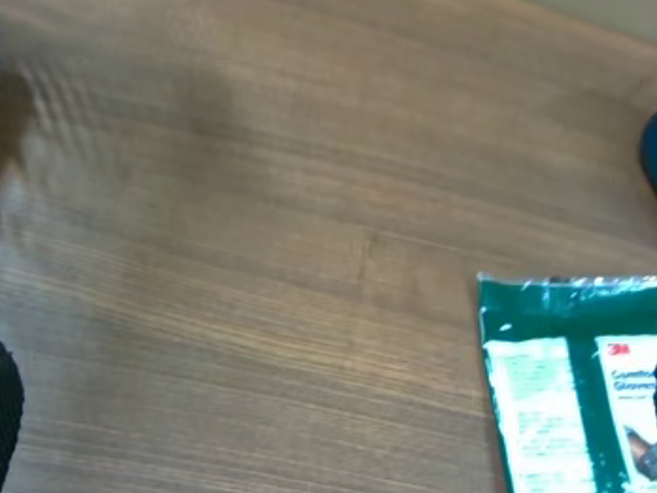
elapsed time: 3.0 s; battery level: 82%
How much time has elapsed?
3.0 s

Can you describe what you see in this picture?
A brown wood-grain surface with a green and white 3M gloves packet at the lower right, and dark objects partly visible at the left and right edges.

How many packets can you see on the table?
There is one packet.

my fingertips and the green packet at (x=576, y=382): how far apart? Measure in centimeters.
34.0 cm.

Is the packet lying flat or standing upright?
It is lying flat.

